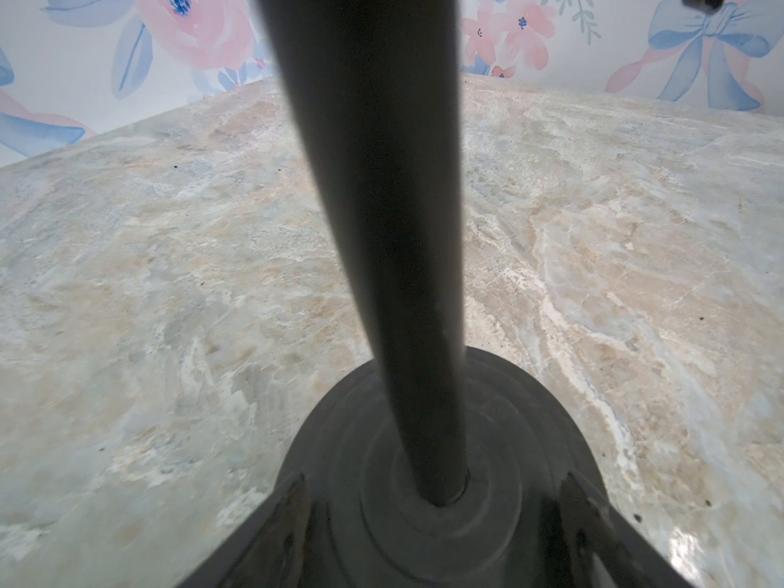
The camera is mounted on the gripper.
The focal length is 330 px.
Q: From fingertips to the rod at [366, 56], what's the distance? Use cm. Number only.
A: 9.7
